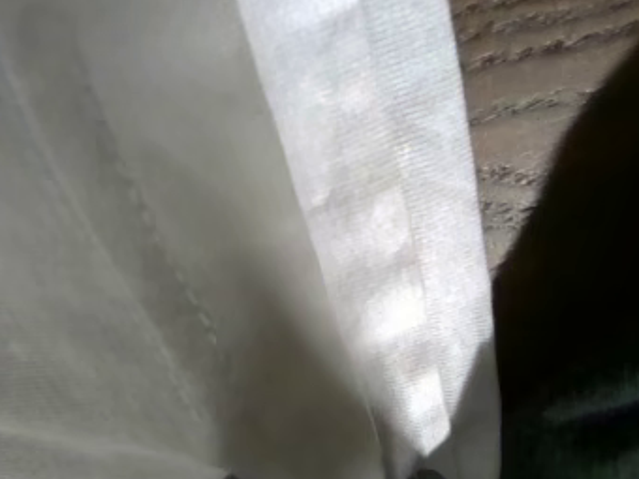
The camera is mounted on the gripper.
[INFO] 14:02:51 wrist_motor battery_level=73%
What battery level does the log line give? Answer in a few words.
73%
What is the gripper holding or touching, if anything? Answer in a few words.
Can't tell; no gripper clearly visible
Where along the depth axis is the white hem seen at (356, 222), counting from the camera? Roughly is fine. Don't use digits.
Three inches
Where along the depth axis is pixel (138, 201), counting from the camera? Roughly is fine. Don't use digits.
Three inches
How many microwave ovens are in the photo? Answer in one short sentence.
There are no microwave ovens in the photo.
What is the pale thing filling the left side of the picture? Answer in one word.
Fabric
